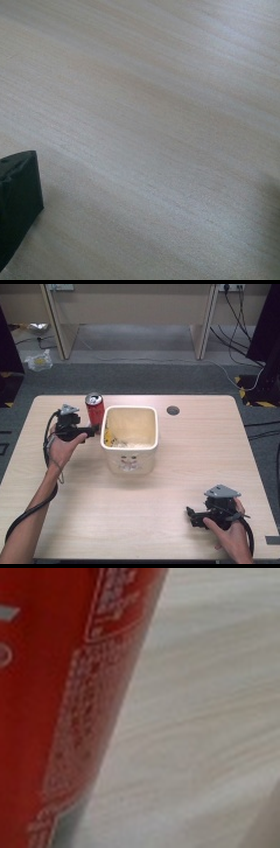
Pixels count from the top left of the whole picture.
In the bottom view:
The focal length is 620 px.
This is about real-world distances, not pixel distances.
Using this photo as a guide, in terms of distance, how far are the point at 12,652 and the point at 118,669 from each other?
0.079 ft

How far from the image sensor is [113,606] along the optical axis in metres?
0.108

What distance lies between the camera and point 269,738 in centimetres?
25.1

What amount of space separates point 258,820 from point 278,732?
87mm

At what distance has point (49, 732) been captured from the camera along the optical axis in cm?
12.6

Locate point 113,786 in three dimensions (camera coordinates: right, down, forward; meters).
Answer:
(-0.010, 0.027, 0.215)

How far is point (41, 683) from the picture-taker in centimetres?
11.5

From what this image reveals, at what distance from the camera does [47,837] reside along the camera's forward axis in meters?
0.159

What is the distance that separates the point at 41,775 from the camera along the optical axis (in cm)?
13.6

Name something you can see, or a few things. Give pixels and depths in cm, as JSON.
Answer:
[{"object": "red can", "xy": [27, 629], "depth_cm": 10.5}]

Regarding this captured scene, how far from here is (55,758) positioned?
13.4 centimetres

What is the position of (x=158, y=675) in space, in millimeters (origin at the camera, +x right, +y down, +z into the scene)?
(6, -13, 260)

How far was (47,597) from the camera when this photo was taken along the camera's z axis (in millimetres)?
101

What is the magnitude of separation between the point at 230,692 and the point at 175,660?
0.026 meters
